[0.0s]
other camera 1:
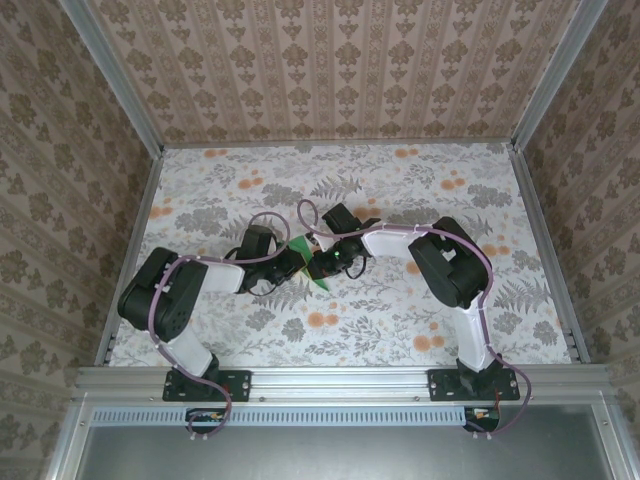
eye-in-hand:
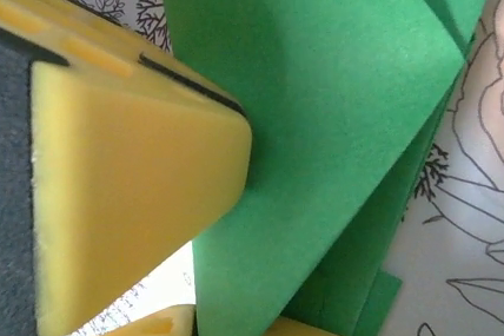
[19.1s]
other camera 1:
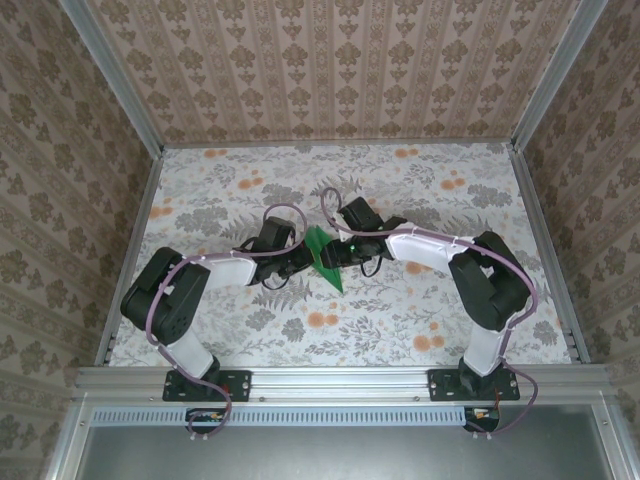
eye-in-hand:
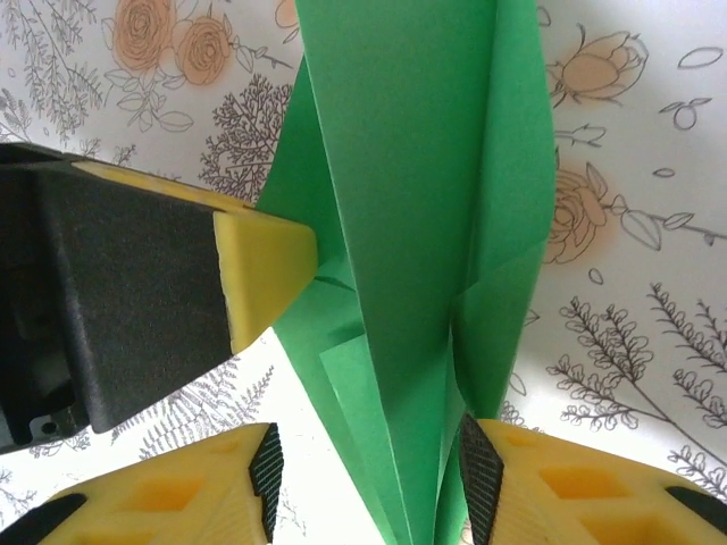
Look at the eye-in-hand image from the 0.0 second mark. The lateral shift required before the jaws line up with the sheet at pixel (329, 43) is 19 millimeters right.
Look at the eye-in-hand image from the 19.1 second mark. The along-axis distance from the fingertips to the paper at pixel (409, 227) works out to 29 millimeters.
